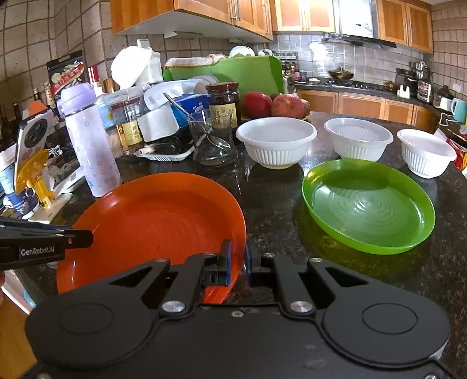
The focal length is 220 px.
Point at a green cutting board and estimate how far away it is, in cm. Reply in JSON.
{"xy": [260, 74], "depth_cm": 59.1}
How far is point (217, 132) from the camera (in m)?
0.367
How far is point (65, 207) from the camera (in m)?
0.306
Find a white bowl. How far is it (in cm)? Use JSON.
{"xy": [372, 145], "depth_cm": 27.7}
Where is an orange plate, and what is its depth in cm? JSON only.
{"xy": [174, 216], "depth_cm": 18.8}
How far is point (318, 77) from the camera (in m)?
2.486
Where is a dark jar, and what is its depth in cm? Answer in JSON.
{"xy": [222, 95], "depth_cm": 38.1}
